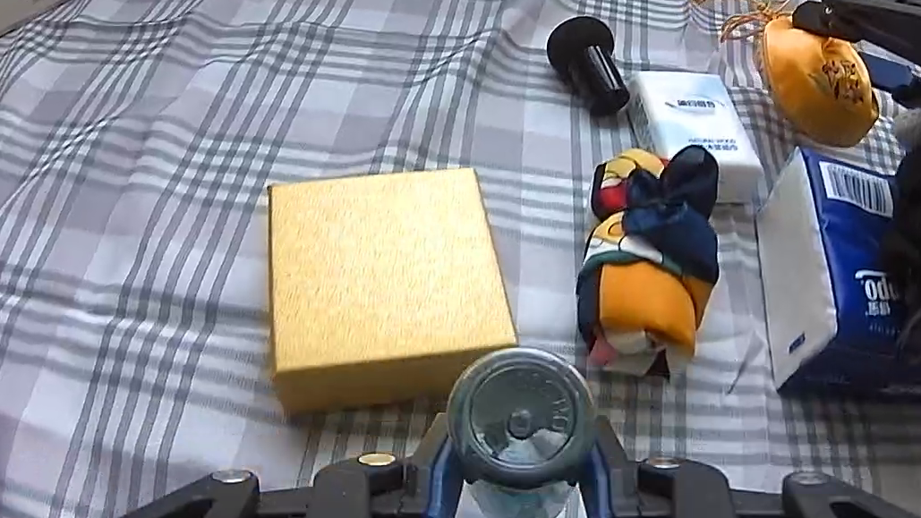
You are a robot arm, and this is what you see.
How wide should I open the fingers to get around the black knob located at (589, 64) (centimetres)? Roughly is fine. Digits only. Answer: 3
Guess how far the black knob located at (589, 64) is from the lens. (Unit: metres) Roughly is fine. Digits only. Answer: 0.35
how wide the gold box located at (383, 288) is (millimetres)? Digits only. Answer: 86
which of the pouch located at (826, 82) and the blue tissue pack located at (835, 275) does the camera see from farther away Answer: pouch
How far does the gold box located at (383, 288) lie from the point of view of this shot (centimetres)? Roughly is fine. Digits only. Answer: 23
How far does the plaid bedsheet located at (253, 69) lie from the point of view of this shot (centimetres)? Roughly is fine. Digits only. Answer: 34
